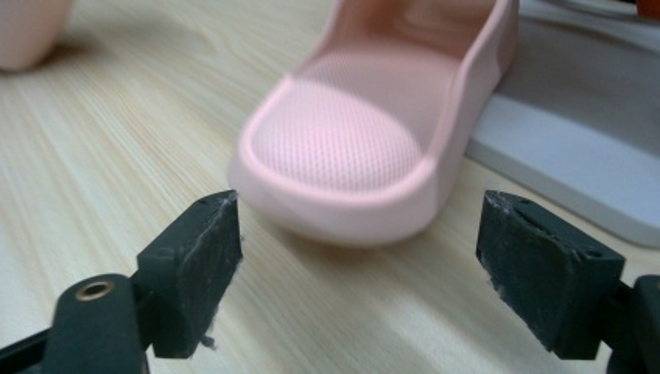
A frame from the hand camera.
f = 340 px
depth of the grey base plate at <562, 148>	178 millimetres
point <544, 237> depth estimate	73 millimetres
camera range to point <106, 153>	198 millimetres
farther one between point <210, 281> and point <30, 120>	point <30, 120>
